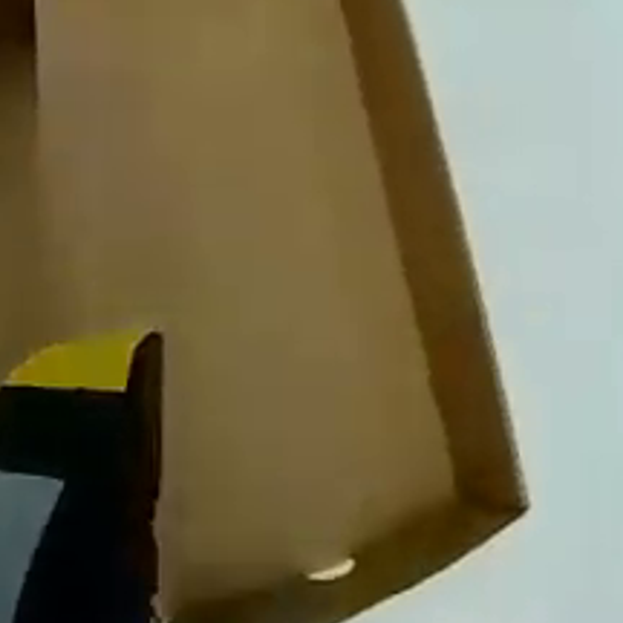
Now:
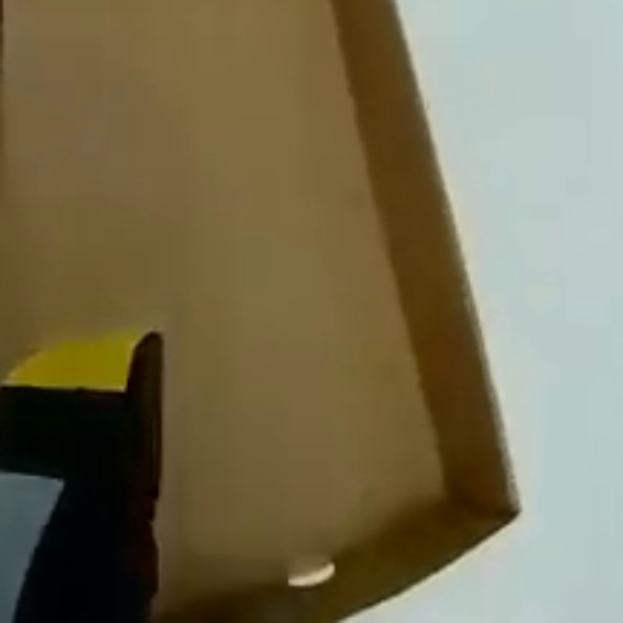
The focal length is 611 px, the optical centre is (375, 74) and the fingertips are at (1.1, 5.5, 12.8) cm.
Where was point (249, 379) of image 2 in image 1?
[270, 383]
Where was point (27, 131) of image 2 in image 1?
[57, 149]
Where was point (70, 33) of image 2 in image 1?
[101, 56]
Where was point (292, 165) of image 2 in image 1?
[312, 180]
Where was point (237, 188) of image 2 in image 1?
[260, 202]
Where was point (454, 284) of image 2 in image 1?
[466, 292]
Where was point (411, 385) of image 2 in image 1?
[422, 388]
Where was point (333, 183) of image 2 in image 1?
[348, 197]
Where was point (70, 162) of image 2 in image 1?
[103, 179]
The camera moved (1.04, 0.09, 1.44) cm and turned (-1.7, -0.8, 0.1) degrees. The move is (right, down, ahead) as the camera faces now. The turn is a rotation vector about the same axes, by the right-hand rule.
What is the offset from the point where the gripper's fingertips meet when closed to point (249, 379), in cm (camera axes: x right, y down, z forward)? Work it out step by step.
In image 1: (270, 383)
Lens distortion: too large to triangulate
Depth by eye ~ 20.4 cm
Right of the camera ~ -4.7 cm
Down from the camera ~ 11.4 cm
From the fingertips = (right, down, depth) - fingertips = (-4.7, 11.4, 20.4) - (1.1, 5.5, 12.8) = (-5.8, 5.9, 7.6) cm
Between the fingers? no
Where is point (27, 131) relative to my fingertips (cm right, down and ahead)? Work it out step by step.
In image 1: (57, 149)
Lens distortion: too large to triangulate
Depth by eye ~ 19.0 cm
Right of the camera ~ -12.3 cm
Down from the camera ~ 2.0 cm
From the fingertips = (right, down, depth) - fingertips = (-12.3, 2.0, 19.0) - (1.1, 5.5, 12.8) = (-13.4, -3.5, 6.2) cm
Between the fingers? no
